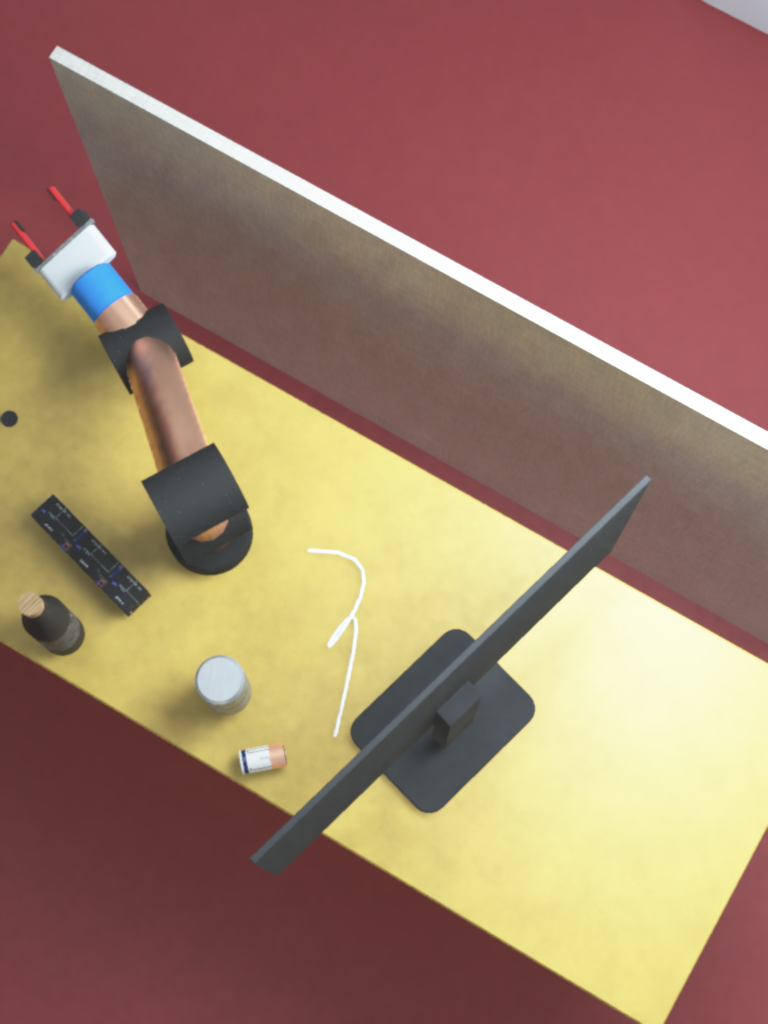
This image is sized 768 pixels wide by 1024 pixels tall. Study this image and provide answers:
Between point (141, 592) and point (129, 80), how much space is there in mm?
1366

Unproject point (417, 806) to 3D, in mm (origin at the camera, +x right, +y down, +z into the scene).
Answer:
(46, 400, 2349)

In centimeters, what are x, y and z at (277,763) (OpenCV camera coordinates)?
(-14.5, 34.2, 234.6)

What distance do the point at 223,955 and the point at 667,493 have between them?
111.1cm

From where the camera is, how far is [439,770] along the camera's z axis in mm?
2360

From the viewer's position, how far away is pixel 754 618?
2.990m

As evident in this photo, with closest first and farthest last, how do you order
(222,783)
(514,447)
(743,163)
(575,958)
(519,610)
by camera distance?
(519,610), (575,958), (514,447), (222,783), (743,163)

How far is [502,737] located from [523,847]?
5.93 inches

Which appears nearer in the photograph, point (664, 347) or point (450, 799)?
point (450, 799)

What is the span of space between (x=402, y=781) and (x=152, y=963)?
0.844 metres

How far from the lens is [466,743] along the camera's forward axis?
2369 mm

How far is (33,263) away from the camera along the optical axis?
2.405m

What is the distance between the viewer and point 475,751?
2.366 meters

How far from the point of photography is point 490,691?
7.827 feet

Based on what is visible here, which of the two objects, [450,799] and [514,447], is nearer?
[450,799]

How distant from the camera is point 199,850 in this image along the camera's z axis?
3.009m

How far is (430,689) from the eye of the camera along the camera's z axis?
188.8cm
